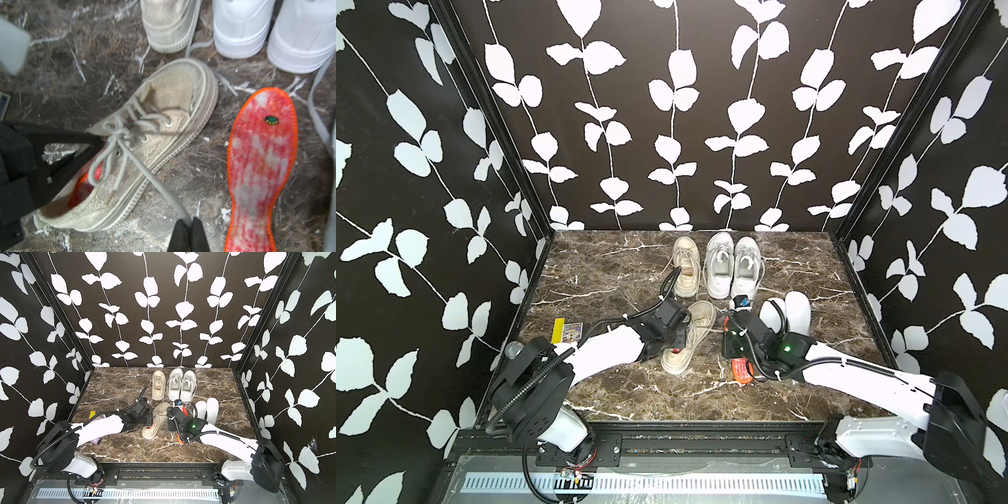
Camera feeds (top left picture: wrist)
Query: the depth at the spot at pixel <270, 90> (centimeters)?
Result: 20.4 centimeters
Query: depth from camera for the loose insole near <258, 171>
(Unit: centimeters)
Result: 17.2 centimeters
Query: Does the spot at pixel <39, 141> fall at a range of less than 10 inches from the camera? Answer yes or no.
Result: Yes
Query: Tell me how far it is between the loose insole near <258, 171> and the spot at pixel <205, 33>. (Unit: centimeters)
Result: 21.6 centimeters
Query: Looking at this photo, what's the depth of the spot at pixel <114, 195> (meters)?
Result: 0.182 meters
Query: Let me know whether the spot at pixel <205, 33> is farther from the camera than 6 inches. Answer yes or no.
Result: Yes
